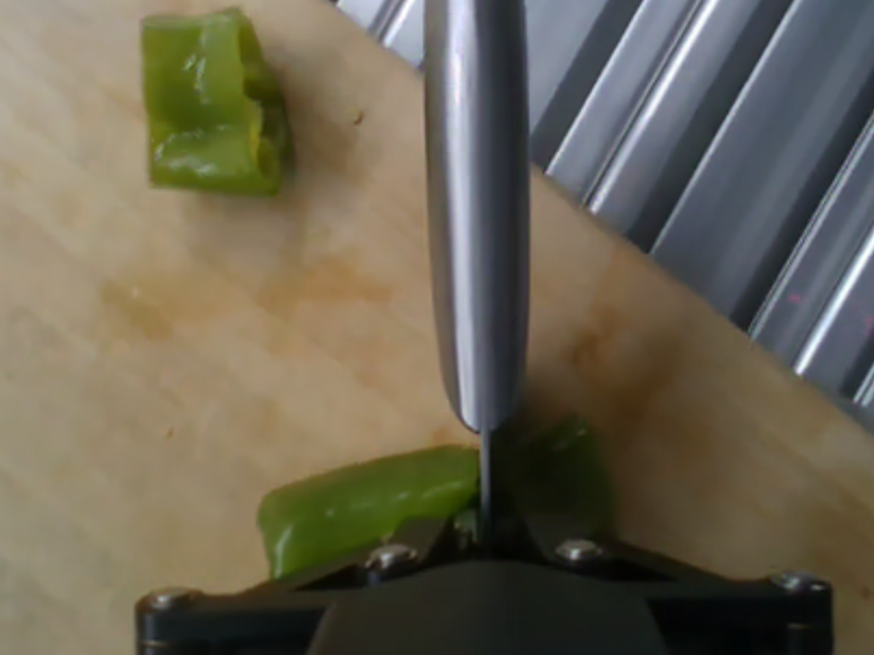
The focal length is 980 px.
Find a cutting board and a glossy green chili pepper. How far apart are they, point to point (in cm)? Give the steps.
Cutting board: pixel (107, 350), depth ≈ 27.4 cm
Glossy green chili pepper: pixel (213, 103), depth ≈ 25.1 cm
Difference across the image ≈ 7.5 cm
Depth difference = 27.4 − 25.1 = 2.3 cm
Distance = √(difference across the image² + depth difference²) = √(7.5² + 2.3²) = 7.8 cm
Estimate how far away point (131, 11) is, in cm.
27.0
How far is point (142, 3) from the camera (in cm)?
27.0
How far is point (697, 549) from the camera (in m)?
0.280
